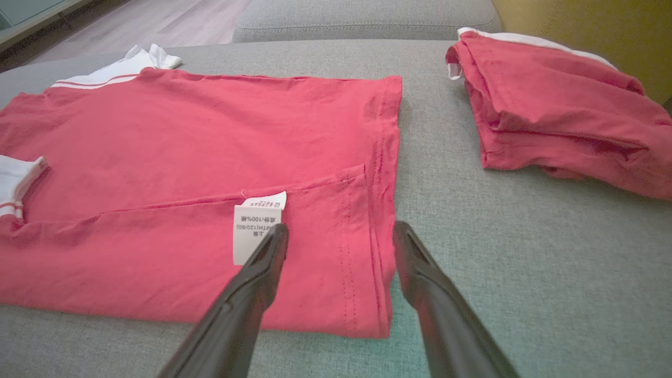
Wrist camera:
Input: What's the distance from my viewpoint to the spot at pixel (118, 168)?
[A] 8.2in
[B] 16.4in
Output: [A]
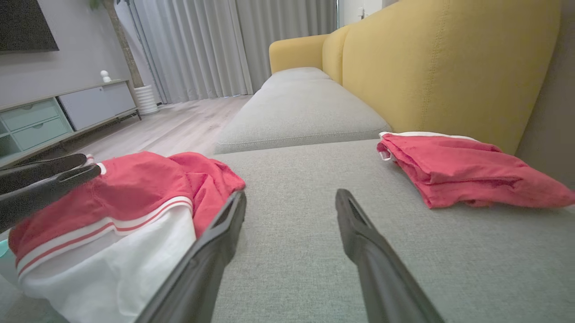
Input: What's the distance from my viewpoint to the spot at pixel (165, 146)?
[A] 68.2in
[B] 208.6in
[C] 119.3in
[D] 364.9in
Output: [A]
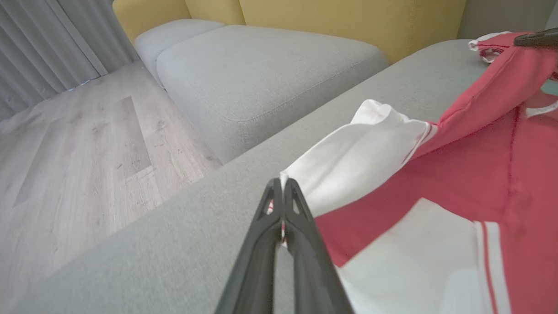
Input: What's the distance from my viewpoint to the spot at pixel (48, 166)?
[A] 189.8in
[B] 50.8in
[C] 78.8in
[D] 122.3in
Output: [B]
